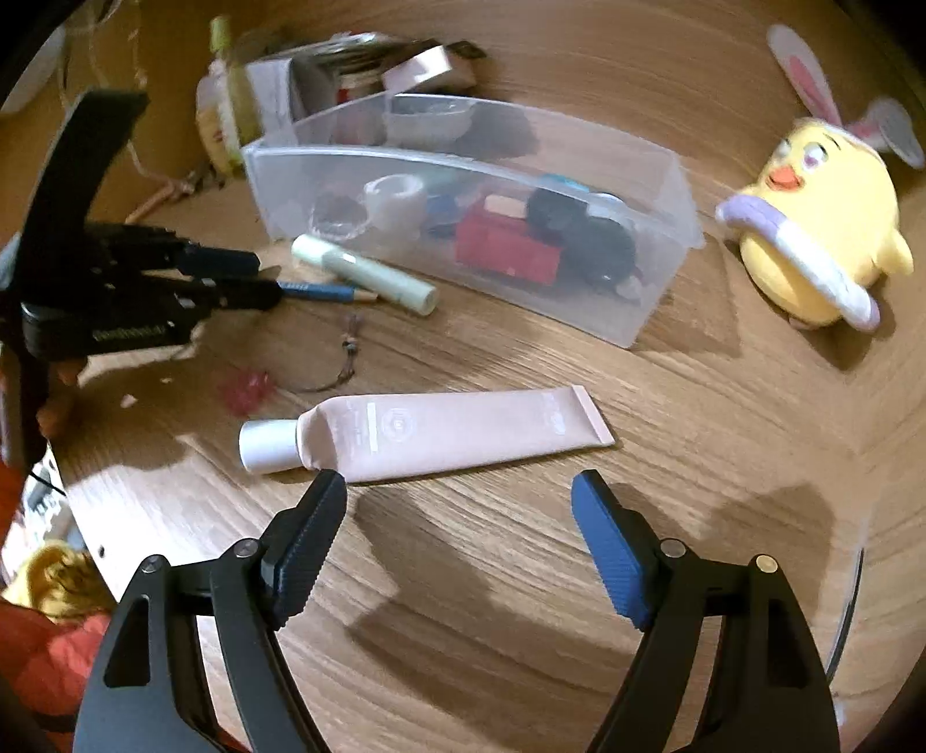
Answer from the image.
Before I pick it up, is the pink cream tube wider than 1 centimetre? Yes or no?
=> Yes.
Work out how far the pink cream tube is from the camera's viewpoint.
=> 12.8 centimetres, roughly.
